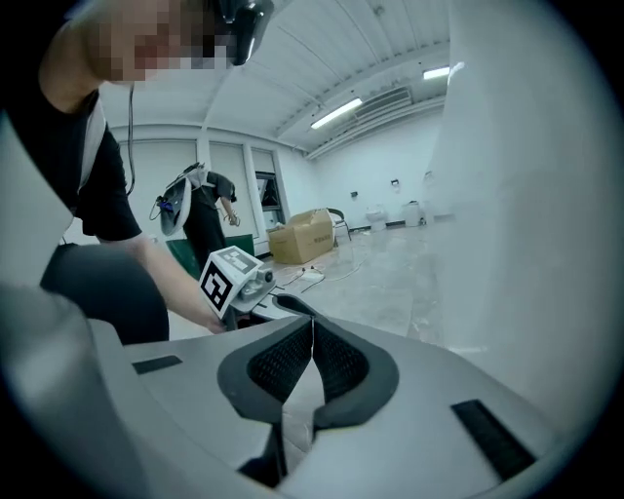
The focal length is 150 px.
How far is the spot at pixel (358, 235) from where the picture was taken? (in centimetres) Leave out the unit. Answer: 323.0
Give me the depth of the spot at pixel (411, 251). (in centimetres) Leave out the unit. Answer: 126.2
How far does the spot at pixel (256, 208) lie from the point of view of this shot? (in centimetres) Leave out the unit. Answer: 304.0
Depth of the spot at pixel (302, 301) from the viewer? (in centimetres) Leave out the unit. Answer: 23.5
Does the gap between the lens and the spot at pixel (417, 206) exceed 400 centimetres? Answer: No.
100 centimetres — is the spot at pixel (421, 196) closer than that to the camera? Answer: No.
